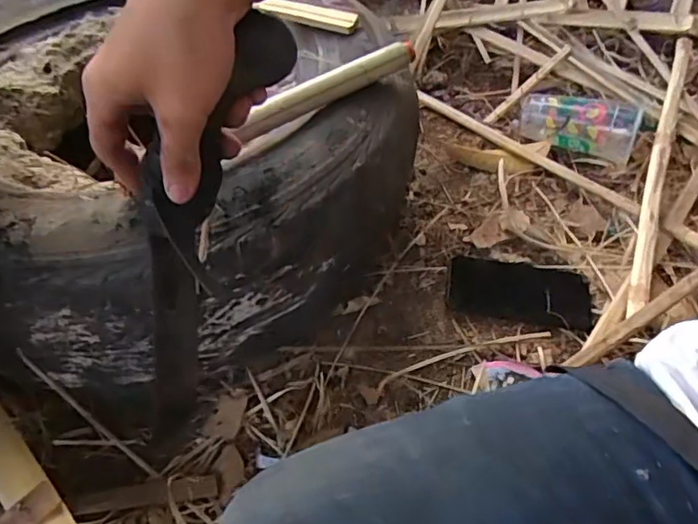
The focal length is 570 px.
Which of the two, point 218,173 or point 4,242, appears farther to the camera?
point 4,242

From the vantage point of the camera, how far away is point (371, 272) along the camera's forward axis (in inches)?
26.17

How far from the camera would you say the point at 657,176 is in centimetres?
70.7

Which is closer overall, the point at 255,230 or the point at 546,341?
the point at 255,230

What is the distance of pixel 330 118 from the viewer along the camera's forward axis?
50.5cm

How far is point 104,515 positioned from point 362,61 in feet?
1.503

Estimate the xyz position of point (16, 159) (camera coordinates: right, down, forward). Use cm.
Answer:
(-33.0, -10.2, 56.8)

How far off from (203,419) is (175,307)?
18.4 centimetres

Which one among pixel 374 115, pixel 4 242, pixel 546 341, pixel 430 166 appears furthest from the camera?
pixel 430 166

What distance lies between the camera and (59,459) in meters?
0.522

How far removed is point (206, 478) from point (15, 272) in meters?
0.241

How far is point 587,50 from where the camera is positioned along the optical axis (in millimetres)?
1020

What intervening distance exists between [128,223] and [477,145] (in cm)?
54.8

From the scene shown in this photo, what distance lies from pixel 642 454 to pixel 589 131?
548 millimetres

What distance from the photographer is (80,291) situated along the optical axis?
41.8 centimetres

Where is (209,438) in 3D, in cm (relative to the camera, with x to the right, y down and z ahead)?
(-13.3, 16.8, 54.5)

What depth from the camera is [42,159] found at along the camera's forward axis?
57.3 centimetres

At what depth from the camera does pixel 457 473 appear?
358 mm

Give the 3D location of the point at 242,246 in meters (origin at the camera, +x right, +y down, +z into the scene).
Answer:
(-0.081, -0.012, 0.440)

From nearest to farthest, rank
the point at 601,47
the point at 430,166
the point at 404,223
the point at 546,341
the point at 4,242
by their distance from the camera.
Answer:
the point at 4,242 → the point at 546,341 → the point at 404,223 → the point at 430,166 → the point at 601,47

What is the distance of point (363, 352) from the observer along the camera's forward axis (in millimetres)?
591

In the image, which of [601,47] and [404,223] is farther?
[601,47]

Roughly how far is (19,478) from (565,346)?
0.526 meters
